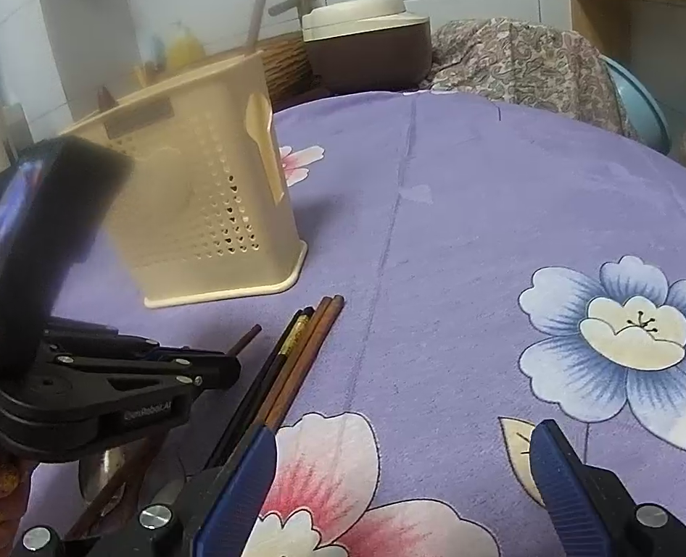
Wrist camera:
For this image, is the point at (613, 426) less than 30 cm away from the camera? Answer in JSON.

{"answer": true}

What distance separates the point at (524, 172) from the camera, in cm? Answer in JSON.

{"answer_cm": 37.1}

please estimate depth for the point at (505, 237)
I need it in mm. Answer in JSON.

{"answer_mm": 295}

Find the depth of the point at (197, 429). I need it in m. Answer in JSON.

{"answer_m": 0.222}

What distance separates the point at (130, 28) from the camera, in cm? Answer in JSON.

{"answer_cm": 109.5}

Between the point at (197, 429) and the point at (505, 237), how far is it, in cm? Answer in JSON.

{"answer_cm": 23.3}

